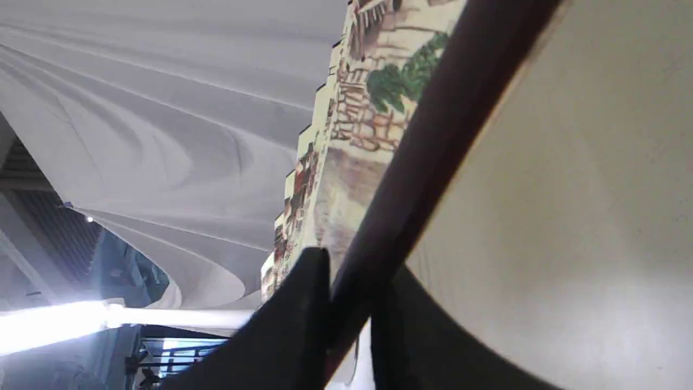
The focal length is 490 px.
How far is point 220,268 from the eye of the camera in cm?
258.6

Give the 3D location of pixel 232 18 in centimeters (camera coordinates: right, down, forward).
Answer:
(-30.6, -39.2, 128.5)

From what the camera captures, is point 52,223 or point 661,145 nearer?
point 661,145

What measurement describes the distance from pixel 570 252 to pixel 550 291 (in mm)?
23

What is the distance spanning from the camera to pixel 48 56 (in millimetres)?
1384

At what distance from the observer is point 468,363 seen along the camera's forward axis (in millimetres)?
67

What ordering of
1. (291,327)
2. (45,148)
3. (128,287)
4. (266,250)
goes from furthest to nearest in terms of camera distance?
1. (128,287)
2. (266,250)
3. (45,148)
4. (291,327)

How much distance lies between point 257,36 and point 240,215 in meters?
1.06

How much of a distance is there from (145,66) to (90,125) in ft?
1.33

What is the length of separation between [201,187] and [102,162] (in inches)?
14.64

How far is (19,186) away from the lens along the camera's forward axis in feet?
12.30

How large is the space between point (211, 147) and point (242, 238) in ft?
2.45

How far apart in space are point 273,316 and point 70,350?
6.32 m

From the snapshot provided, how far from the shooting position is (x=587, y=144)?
18.8cm

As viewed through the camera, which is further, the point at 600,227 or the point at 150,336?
the point at 150,336

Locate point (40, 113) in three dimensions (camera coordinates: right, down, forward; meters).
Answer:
(-1.008, -0.180, 1.607)

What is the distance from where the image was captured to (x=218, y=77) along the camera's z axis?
1.44m

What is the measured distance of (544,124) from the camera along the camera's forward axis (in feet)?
0.72

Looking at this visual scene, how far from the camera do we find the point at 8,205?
386.8 centimetres

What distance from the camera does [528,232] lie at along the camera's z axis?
228 millimetres

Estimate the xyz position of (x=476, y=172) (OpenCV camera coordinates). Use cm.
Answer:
(7.5, 0.2, 29.0)

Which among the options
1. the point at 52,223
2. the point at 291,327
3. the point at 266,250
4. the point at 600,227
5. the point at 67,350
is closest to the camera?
the point at 291,327

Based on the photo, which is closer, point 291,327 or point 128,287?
point 291,327
